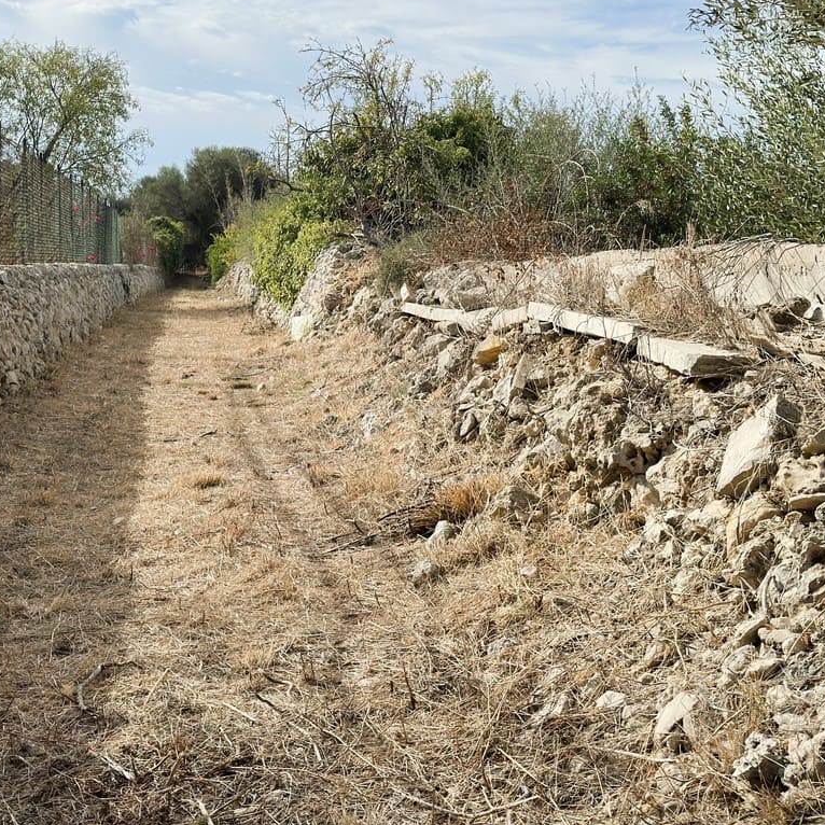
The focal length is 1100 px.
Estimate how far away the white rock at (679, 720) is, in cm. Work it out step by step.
Endpoints: (680, 692), (680, 749)
Real span ≈ 18.1 cm
Span in the image = 749 - 692 = 57 px
Depth = focal length * real span / span in the image = 1100 * 18.1 / 57 = 349.3 cm
